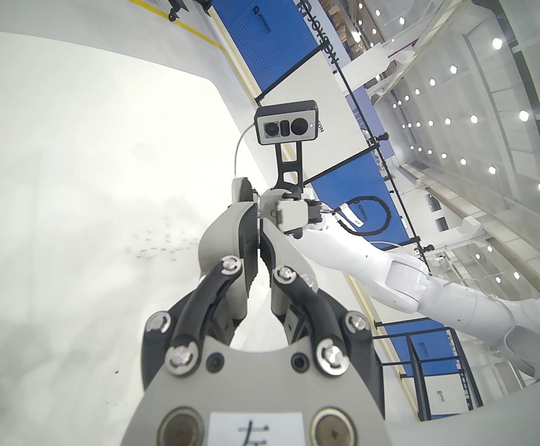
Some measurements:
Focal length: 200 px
Quick one: depth of the surface at (252, 148)?
[1] 1.26 m [2] 7.52 m [3] 4.15 m [4] 2.28 m
[4]
Which one is less deep in the scene, the surface at (133, 220) or the surface at (217, 24)?
[1] the surface at (133, 220) [2] the surface at (217, 24)
[1]
I want to know how far the surface at (234, 6) is from the camera.
[1] 3.59 m [2] 2.39 m
[2]
